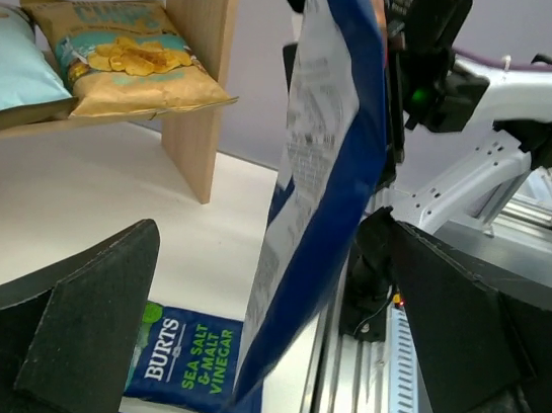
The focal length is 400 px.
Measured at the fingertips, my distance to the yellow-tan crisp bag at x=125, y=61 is 434 mm.
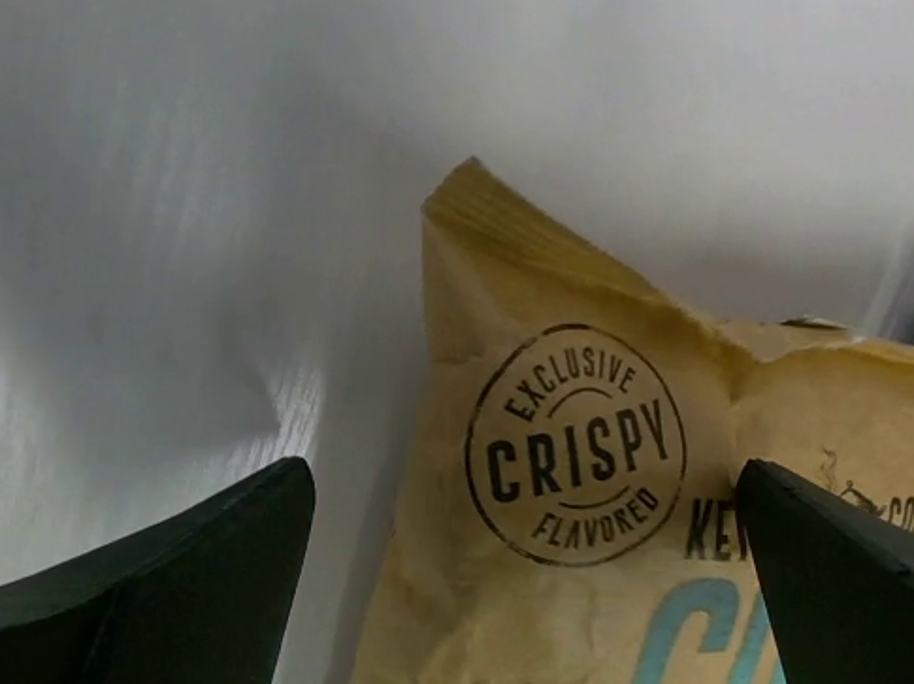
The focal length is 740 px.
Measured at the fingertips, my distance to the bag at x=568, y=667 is 38 mm.
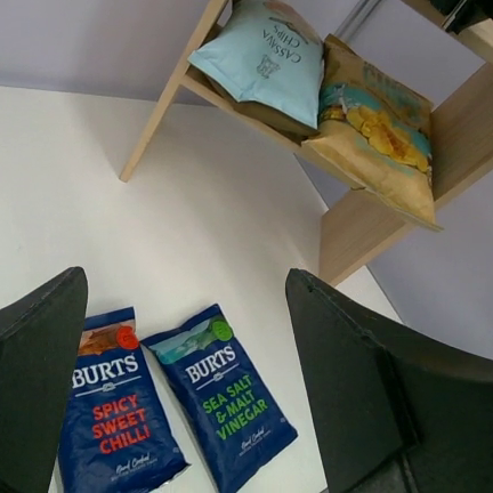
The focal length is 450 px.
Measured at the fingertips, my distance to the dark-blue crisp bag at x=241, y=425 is 429 mm.
